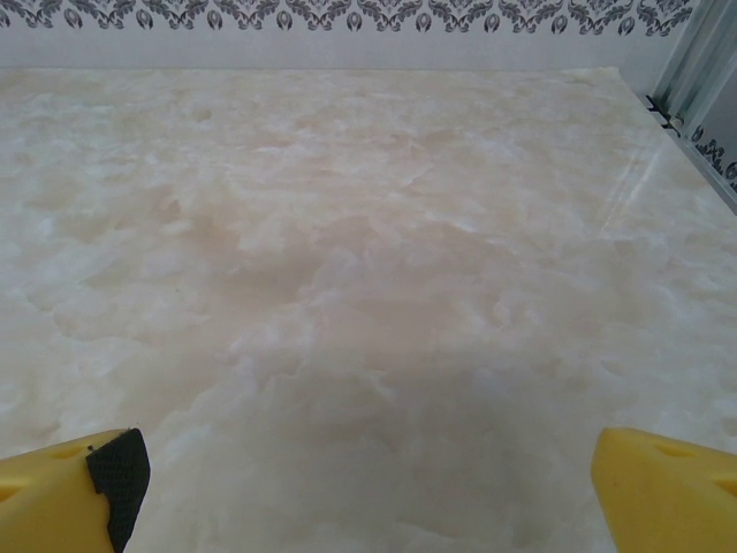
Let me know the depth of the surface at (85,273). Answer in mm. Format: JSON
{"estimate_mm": 249}
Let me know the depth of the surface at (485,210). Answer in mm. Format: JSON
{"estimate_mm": 291}
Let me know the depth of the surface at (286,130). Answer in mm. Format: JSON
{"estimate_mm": 347}
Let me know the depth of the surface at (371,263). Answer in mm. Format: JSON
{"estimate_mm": 259}
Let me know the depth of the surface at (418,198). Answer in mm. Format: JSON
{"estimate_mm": 298}
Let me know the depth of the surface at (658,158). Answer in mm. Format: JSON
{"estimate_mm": 334}
